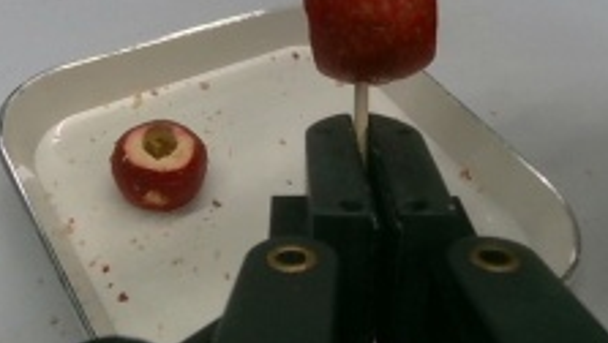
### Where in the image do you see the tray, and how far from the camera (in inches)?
<50, 107>, 8 in

